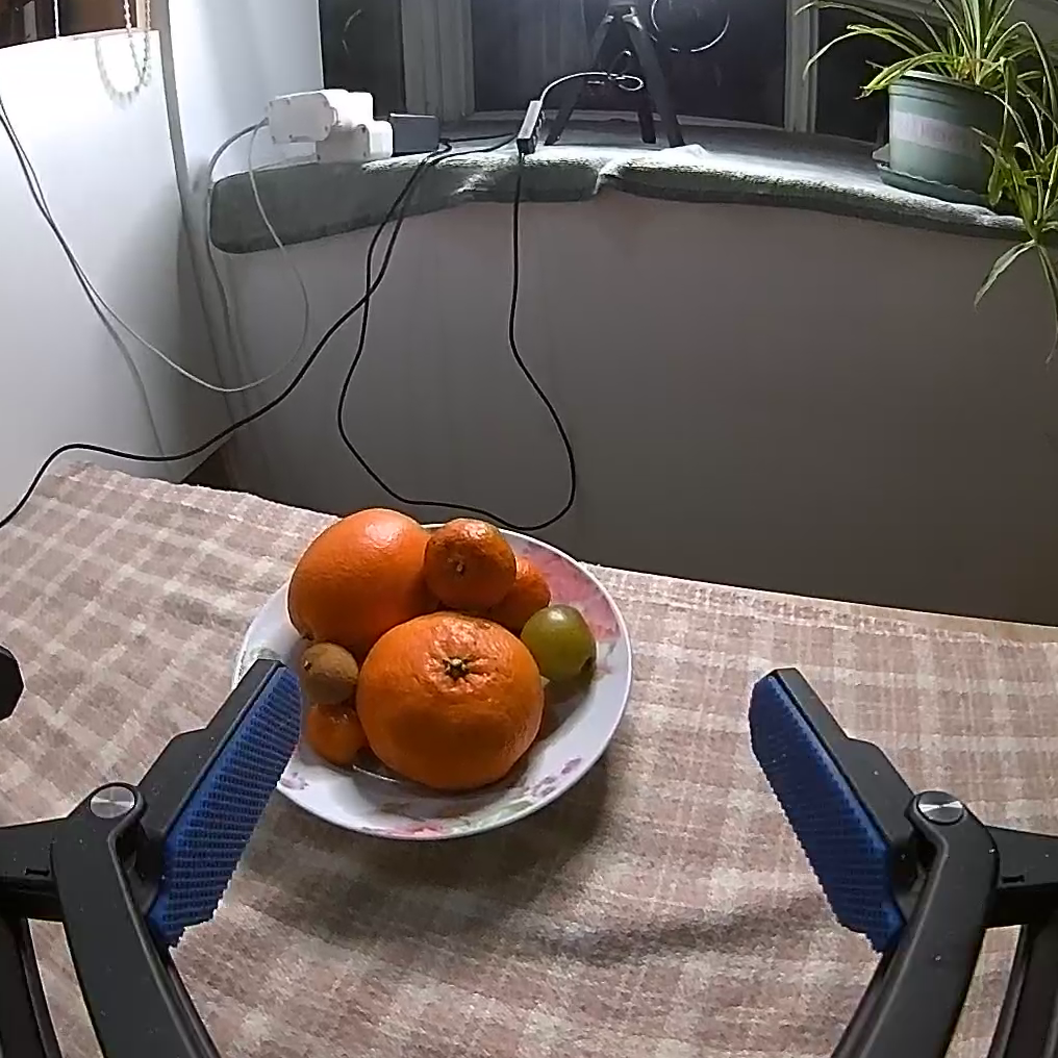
(1) Tell me how wide the large orange located at (450, 699) is. In cm, please. Return JSON.
Solution: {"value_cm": 7.1}
(2) Which is nearer to the camera, would you say: the green fruit or the large orange located at (450, 699)? Return JSON.
Solution: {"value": "large orange"}
(3) How far into the scene is the plate located at (362, 803), counting from the camera, in cm? Return JSON.
Solution: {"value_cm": 22.1}
